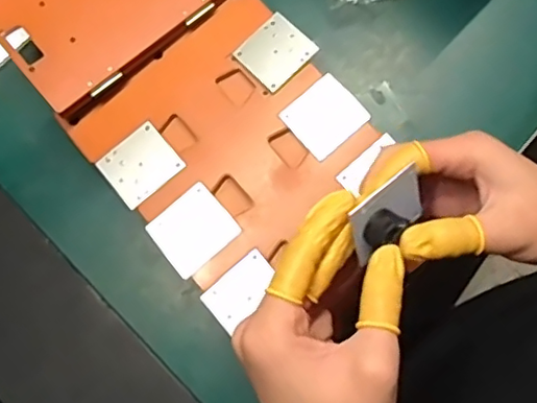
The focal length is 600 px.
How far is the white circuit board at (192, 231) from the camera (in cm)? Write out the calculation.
Endpoints: (163, 255), (221, 205)
Real size ≈ 5.2 cm
Size in pixels = √((221 − 163)² + (255 − 205)²) = 77 px
Depth = focal length × real size ÷ size in pixels = 600 × 5.2 ÷ 77 = 40.5 cm
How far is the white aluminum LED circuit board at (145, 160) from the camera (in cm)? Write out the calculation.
Endpoints: (113, 188), (168, 143)
Real size ≈ 5.0 cm
Size in pixels = √((168 − 113)² + (188 − 143)²) = 71 px
Depth = focal length × real size ÷ size in pixels = 600 × 5.0 ÷ 71 = 42.3 cm
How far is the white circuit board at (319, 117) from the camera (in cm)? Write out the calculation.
Endpoints: (298, 140), (352, 94)
Real size ≈ 5.0 cm
Size in pixels = √((352 − 298)² + (140 − 94)²) = 71 px
Depth = focal length × real size ÷ size in pixels = 600 × 5.0 ÷ 71 = 42.3 cm
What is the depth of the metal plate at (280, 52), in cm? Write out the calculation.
Endpoints: (252, 75), (298, 29)
Real size ≈ 4.9 cm
Size in pixels = √((298 − 252)² + (75 − 29)²) = 65 px
Depth = focal length × real size ÷ size in pixels = 600 × 4.9 ÷ 65 = 45.2 cm
